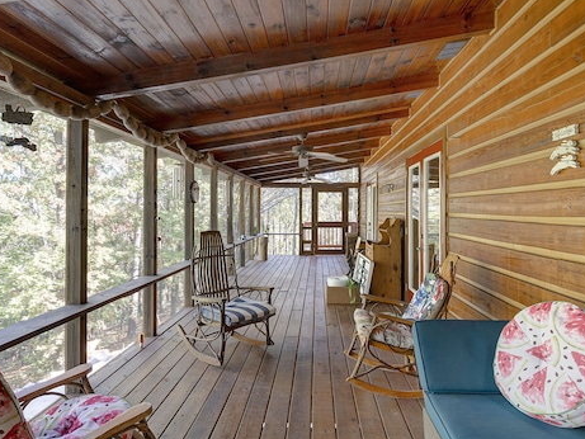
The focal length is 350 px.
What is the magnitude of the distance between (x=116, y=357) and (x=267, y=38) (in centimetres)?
318

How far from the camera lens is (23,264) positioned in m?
5.19

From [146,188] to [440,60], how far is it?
346 centimetres

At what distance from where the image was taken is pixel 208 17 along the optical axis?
2113 millimetres

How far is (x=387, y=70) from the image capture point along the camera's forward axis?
11.3 feet

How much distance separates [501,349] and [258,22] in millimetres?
2351

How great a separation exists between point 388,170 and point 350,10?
435 centimetres

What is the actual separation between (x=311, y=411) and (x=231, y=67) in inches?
99.9

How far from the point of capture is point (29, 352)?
21.3 feet

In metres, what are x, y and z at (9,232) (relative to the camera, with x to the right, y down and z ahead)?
(-3.65, 0.16, 4.68)

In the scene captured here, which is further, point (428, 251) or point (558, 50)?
point (428, 251)

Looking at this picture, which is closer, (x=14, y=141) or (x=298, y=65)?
(x=14, y=141)

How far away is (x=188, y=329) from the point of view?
13.3 feet

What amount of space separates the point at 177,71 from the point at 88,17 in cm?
74

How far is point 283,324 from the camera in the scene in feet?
13.9

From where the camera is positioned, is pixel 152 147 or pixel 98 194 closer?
pixel 152 147

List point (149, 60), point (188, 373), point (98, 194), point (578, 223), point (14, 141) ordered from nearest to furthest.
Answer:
point (578, 223) < point (14, 141) < point (149, 60) < point (188, 373) < point (98, 194)

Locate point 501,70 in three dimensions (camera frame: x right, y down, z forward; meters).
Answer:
(1.51, -1.07, 2.38)

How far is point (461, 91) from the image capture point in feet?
10.0

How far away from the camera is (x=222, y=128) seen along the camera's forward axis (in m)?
4.67

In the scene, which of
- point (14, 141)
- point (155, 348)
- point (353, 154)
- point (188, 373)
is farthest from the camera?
point (353, 154)

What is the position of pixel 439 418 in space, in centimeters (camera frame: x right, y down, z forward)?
(65, 87, 154)

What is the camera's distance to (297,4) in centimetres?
208
